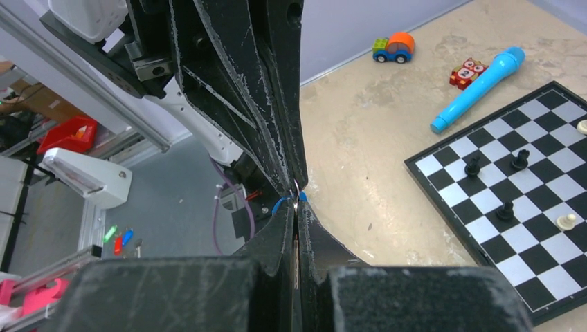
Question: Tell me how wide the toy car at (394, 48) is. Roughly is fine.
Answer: 60 mm

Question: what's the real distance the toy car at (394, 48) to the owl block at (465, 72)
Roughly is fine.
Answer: It's about 173 mm.

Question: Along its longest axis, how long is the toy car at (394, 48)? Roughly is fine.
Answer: My estimate is 97 mm.

